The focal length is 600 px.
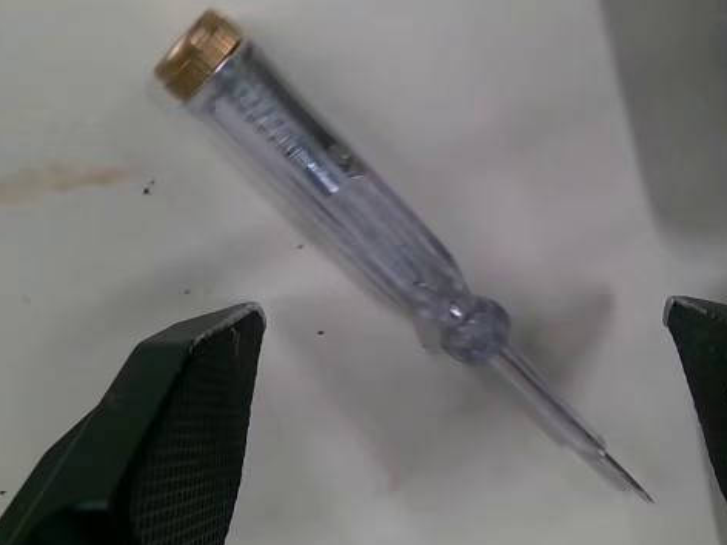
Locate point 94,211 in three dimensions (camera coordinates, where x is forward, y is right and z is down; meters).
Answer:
(0.101, -0.043, -0.010)

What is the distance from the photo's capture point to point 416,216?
0.102 metres

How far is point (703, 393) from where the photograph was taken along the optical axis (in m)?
0.088

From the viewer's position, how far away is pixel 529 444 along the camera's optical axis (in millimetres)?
124

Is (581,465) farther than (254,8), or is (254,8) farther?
(581,465)

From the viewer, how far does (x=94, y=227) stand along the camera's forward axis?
0.335ft

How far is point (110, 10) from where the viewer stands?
88 millimetres

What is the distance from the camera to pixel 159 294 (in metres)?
0.107

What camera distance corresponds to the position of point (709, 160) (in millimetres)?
96

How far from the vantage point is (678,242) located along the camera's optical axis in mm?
104

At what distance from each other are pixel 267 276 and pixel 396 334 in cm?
2.6

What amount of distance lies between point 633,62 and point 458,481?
89 millimetres

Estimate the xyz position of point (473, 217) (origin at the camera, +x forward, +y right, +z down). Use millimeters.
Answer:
(103, 19, -9)

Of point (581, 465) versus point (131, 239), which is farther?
point (581, 465)

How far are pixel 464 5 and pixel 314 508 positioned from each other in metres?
0.101

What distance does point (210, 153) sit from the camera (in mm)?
97

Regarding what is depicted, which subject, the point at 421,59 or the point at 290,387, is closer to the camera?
the point at 421,59

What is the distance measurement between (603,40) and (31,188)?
9.2 cm

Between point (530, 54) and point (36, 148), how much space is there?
0.254 ft

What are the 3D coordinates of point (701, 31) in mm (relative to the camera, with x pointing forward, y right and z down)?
(87, 51, -37)

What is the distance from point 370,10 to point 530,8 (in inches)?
0.94
